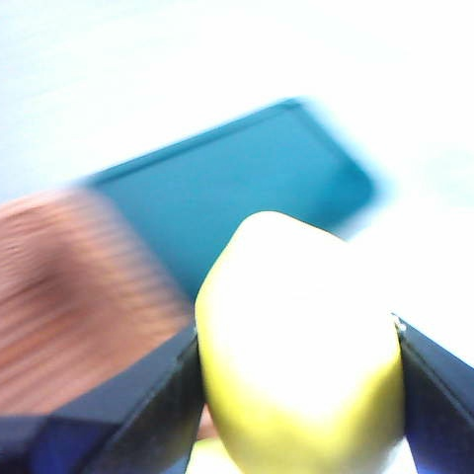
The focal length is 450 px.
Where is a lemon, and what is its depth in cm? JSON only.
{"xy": [297, 336], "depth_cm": 10.0}
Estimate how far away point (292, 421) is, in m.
0.096
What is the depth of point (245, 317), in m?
0.102
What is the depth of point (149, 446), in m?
0.094
